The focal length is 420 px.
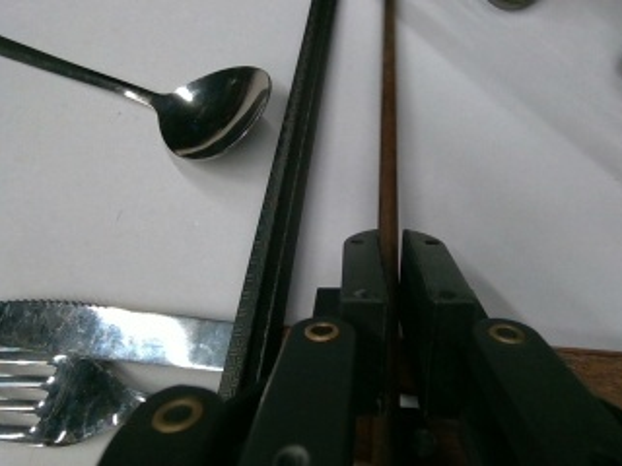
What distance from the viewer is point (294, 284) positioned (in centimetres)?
12.4

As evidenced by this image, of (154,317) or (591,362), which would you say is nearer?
(591,362)

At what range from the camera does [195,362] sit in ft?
0.38

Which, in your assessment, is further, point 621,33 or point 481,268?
point 621,33

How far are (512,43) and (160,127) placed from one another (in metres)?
0.13

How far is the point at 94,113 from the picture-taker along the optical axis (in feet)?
0.52

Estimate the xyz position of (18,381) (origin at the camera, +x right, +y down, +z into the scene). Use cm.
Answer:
(-7.9, 4.0, 12.1)

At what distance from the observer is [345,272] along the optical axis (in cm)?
8.2

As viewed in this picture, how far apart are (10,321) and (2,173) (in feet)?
0.19

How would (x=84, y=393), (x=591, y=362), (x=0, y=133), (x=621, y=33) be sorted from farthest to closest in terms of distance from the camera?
(x=0, y=133) > (x=621, y=33) > (x=84, y=393) > (x=591, y=362)

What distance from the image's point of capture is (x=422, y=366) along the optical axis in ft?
0.25

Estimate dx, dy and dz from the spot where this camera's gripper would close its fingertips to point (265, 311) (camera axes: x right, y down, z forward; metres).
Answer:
(-0.031, 0.014, 0.002)

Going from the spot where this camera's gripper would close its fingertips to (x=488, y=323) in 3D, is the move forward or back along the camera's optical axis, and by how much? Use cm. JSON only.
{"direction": "back", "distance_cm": 4.3}

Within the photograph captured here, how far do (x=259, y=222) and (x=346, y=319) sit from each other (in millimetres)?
60

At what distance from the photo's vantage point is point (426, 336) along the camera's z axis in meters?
0.07

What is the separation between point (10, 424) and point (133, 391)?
0.03 m

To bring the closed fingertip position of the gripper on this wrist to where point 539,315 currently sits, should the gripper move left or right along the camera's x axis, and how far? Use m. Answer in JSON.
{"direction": "right", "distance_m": 0.043}

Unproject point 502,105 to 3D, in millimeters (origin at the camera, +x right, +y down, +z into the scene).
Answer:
(64, -42, 135)

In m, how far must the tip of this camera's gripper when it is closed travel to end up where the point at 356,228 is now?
0.02

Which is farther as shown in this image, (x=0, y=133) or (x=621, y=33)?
(x=0, y=133)

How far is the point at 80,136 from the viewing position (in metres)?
0.16

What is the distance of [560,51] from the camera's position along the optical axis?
0.14 m

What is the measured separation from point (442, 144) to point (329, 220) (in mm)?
44

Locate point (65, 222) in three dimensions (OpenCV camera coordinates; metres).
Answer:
(-0.079, -0.003, 0.144)

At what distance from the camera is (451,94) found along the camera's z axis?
139 millimetres

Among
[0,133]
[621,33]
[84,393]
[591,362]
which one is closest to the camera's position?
[591,362]

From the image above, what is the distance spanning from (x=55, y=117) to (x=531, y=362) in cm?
17.2
